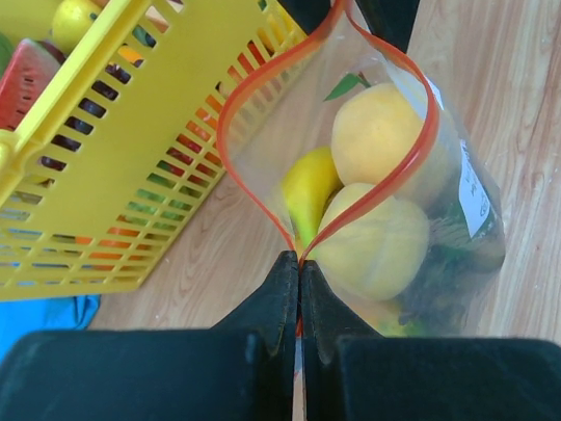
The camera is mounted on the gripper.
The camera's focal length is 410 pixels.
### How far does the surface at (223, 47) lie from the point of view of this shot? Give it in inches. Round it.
14 inches

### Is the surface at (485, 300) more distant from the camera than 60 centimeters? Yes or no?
no

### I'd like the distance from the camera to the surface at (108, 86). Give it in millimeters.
307 millimeters

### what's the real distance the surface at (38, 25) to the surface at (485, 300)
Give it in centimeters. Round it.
57 centimeters

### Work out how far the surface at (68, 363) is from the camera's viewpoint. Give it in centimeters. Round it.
3 centimeters

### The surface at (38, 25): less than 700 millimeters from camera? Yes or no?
yes

